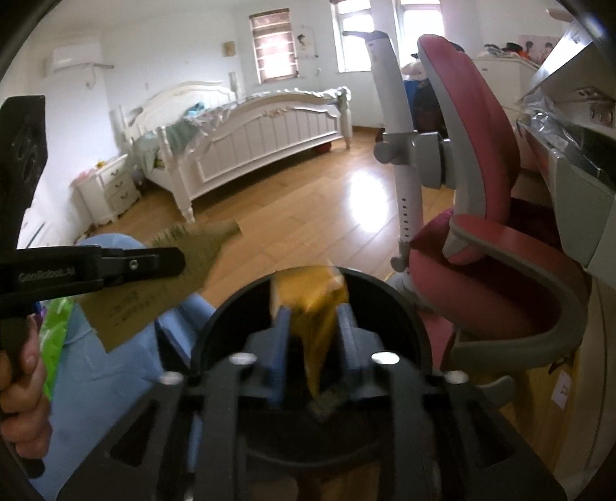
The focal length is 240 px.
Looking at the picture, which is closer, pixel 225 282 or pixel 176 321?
pixel 176 321

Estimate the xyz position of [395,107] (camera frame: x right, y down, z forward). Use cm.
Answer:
(18.9, -33.0, 43.1)

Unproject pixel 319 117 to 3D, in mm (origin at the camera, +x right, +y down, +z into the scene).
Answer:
(93, -1341, 2027)

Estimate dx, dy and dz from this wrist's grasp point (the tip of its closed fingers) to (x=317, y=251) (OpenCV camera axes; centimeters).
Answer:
(3.5, -5.9, 99.1)

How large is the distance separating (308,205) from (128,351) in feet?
4.605

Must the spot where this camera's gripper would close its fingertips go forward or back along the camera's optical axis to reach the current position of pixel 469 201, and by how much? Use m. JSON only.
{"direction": "forward", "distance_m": 0.122}

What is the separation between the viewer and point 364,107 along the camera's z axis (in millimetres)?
2956

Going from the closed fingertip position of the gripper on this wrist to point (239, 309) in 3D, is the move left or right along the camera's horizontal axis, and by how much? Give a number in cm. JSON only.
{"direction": "left", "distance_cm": 10.2}

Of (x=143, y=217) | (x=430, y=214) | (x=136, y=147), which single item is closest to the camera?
(x=430, y=214)

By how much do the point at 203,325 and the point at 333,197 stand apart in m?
1.367

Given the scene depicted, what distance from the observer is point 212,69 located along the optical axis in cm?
265.1

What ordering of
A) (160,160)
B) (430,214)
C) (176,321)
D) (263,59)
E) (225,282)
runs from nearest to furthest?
(176,321)
(225,282)
(430,214)
(160,160)
(263,59)

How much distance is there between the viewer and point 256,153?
172.8 cm

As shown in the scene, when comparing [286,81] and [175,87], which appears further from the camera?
[286,81]

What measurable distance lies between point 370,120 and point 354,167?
1.723 metres

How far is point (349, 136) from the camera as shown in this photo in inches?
94.51

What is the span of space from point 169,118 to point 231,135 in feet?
6.822

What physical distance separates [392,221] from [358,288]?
1.023 metres

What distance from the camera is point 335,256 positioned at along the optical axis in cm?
108.3

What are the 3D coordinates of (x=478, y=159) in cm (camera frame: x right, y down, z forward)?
(19.8, -11.3, 21.1)

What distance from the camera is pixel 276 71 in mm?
3111

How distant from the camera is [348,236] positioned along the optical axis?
3.904 ft

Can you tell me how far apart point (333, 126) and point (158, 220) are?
192.2cm

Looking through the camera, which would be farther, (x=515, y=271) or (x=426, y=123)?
(x=426, y=123)

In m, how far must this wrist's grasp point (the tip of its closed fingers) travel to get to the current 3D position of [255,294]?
0.225

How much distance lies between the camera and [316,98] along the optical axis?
74.31 inches

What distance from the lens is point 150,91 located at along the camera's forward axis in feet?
7.150
